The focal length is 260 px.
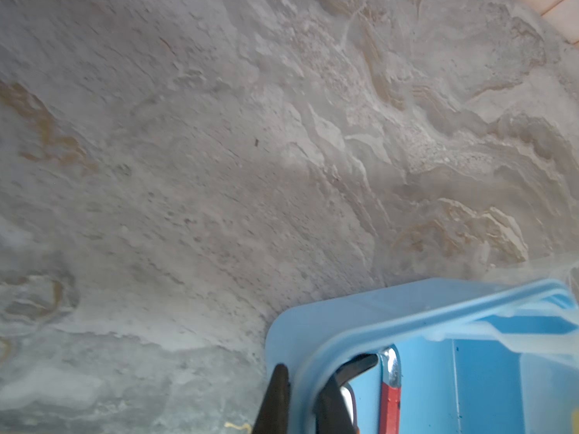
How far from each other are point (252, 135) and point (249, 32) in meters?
0.055

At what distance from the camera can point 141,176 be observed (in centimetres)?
13.2

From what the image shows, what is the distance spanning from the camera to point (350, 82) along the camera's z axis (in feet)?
0.568

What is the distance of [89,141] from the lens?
0.417 ft

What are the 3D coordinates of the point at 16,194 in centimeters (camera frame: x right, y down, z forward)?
(-11.6, -0.9, 11.8)

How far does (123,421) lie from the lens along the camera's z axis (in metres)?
0.122

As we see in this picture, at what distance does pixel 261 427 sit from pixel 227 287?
8.2 cm

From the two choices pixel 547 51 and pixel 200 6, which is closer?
pixel 200 6

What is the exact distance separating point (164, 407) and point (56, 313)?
0.064 m

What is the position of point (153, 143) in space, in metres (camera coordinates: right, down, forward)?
(-0.067, -0.034, 0.135)

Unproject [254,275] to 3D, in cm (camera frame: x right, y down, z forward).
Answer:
(-1.9, 3.1, 14.5)

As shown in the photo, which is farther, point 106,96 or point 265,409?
point 106,96

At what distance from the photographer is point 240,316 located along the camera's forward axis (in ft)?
0.465

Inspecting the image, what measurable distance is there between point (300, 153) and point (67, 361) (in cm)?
14.8

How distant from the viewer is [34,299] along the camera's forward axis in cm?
11.6

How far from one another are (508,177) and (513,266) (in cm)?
7.2

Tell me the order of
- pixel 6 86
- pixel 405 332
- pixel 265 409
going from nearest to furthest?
pixel 265 409
pixel 405 332
pixel 6 86

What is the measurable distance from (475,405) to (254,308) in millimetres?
166

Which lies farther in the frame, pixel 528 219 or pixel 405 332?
pixel 528 219

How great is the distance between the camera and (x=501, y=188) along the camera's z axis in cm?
21.4

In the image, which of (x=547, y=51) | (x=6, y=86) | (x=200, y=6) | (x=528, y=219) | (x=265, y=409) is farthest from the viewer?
(x=547, y=51)

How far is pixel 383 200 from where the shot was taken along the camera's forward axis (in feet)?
0.576

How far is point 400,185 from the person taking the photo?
0.593ft
